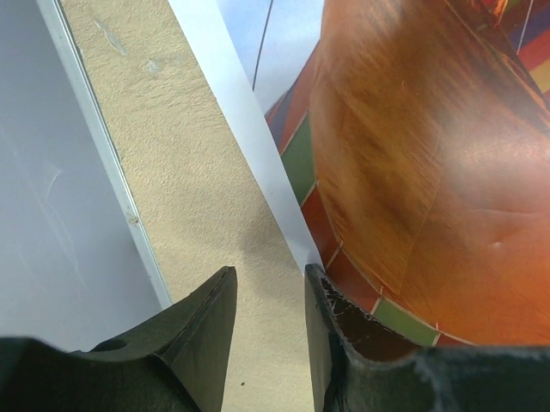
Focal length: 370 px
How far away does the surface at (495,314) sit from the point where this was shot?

Approximately 13.6 cm.

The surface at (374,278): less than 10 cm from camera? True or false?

False.

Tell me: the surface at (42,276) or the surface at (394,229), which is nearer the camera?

The surface at (394,229).

